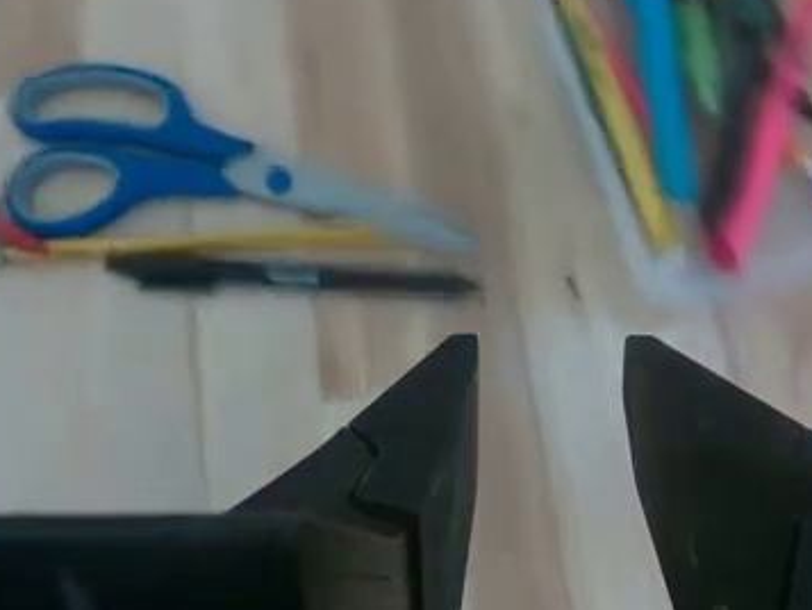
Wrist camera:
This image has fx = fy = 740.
Prompt: If someone blew on the blue-handled scissors from the side facing away from the middle of the photo, which way would it drift in the image, right or left?
Response: right

Prompt: If this photo were cut into a left photo and a right photo, which one, left or right, would the blue-handled scissors mostly be missing from?
Response: right

